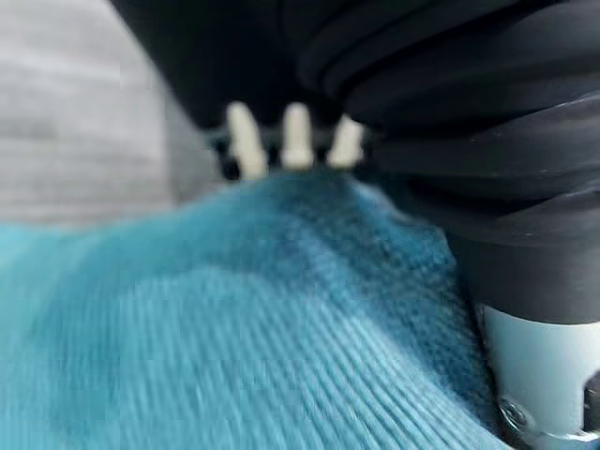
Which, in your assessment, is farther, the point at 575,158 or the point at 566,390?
the point at 566,390

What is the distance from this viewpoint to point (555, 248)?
6.3 centimetres

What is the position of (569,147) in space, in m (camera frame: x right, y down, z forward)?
(0.043, -0.015, 0.048)

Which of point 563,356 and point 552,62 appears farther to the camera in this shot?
point 563,356

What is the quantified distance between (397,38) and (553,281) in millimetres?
63

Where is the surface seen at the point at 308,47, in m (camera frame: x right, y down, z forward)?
(0.001, -0.042, 0.063)

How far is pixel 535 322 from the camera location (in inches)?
2.91

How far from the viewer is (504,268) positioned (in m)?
0.071

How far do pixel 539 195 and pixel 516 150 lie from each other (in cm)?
1.3

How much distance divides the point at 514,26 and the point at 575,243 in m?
0.044

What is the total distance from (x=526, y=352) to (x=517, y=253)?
0.030 meters

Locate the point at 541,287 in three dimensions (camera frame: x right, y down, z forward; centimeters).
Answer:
(5.5, 1.1, 6.9)

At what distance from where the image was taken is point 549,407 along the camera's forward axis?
0.085 m

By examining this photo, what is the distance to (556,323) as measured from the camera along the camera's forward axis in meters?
0.072

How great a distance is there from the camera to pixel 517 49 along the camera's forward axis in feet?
0.146

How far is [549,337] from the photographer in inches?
2.91

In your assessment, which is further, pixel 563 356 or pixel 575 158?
pixel 563 356

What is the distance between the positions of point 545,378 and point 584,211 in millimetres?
50

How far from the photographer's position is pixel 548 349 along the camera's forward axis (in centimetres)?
7.5

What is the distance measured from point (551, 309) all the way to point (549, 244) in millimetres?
22

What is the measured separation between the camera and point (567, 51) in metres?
0.042
